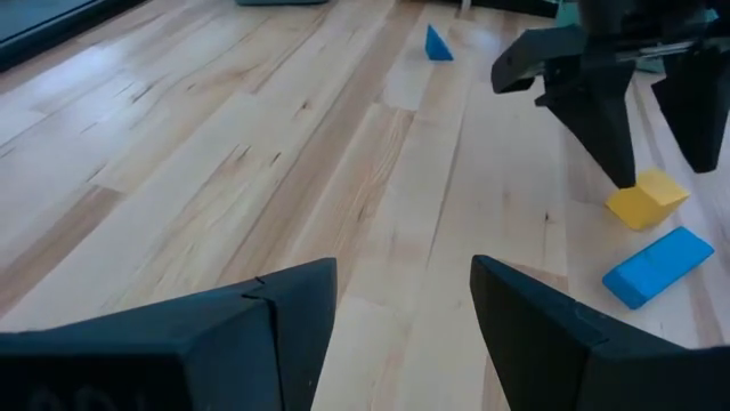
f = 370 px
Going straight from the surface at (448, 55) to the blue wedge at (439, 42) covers 2 cm.
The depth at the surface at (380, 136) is 33 cm.
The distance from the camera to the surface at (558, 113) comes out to 25 cm.
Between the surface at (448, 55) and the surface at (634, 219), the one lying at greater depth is the surface at (448, 55).
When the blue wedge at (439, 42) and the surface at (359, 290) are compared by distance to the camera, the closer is the surface at (359, 290).
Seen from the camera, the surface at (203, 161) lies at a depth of 30 cm.
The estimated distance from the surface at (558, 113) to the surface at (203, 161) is 27 cm.
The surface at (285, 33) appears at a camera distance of 45 cm.
